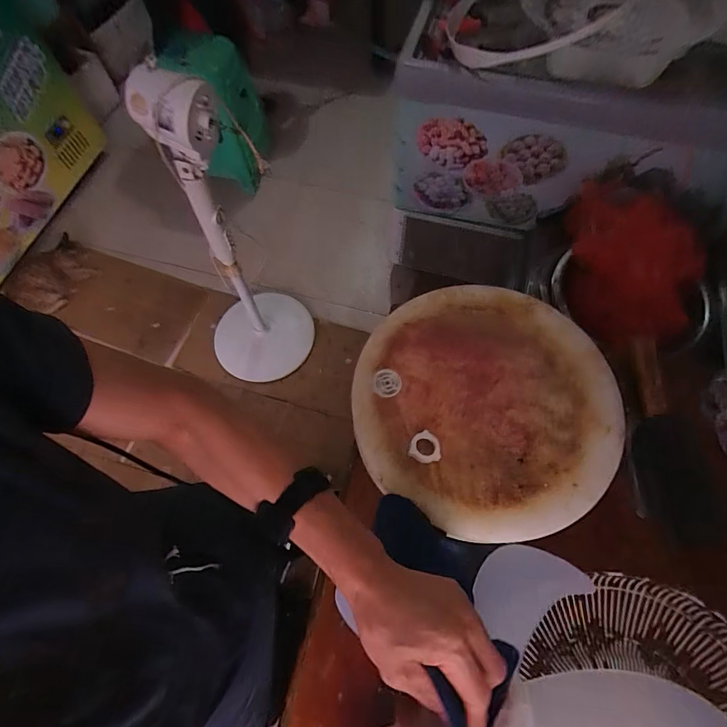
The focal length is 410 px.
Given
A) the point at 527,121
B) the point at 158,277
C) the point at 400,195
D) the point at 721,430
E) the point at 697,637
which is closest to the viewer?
the point at 697,637

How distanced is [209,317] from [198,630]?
53.43 inches

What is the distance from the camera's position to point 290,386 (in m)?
1.53

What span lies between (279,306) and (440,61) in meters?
0.92

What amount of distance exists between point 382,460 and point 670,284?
2.376 ft

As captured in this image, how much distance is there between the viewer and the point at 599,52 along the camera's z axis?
0.84 metres

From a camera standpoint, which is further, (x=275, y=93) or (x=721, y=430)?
(x=275, y=93)

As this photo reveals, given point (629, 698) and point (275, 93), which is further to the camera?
point (275, 93)

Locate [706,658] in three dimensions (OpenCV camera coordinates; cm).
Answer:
(47.1, 40.4, 56.6)

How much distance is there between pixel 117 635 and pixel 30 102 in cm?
207.5

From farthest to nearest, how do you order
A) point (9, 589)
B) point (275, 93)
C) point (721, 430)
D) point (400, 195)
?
1. point (275, 93)
2. point (400, 195)
3. point (721, 430)
4. point (9, 589)

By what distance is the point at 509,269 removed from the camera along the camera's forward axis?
56.60 inches

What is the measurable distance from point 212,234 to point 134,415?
0.87 meters

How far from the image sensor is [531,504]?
0.59 meters

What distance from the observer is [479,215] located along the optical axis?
1.33m

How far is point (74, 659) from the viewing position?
9.39 inches

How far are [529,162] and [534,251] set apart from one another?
1.018 ft

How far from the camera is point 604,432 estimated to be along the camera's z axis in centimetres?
63.0

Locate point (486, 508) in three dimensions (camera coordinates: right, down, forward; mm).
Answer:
(176, 208, 592)

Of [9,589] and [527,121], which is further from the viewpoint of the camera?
[527,121]

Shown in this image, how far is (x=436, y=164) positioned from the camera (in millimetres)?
1220

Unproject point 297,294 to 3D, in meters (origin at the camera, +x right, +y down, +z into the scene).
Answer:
(-0.275, -0.286, 1.721)

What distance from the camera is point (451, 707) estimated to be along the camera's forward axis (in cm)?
31.5
